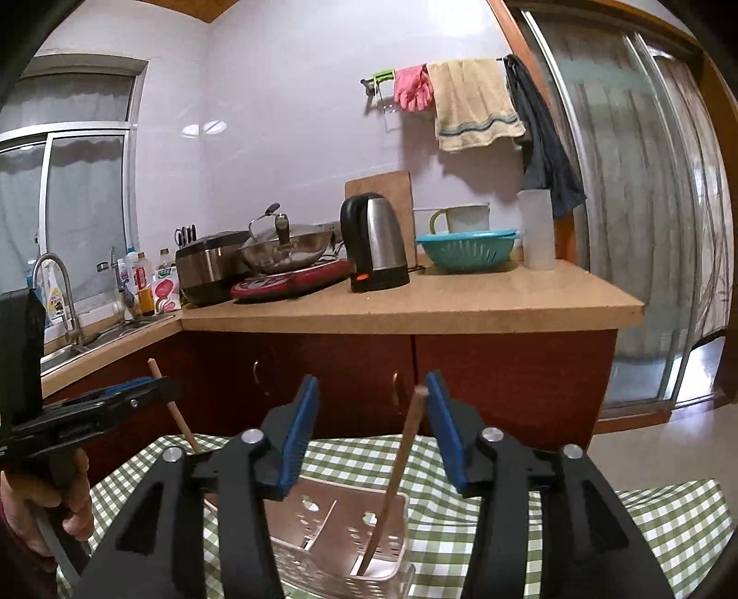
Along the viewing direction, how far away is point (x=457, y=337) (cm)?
From the viewpoint of this photo, point (x=457, y=337) is 44.6 centimetres away.
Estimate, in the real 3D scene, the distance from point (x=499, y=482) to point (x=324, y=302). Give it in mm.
In the real scene, point (x=499, y=482) and point (x=324, y=302) are separated by 585 millimetres, point to point.
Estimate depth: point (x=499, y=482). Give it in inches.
The distance between the lens and point (x=499, y=482) is 2.3 inches.
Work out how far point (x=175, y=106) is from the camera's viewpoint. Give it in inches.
Point (x=175, y=106) sits 40.9 inches from the camera.
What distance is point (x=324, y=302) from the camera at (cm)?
The z-distance from the camera to point (x=324, y=302) is 62.3 centimetres.
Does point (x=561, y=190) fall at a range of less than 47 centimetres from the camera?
no
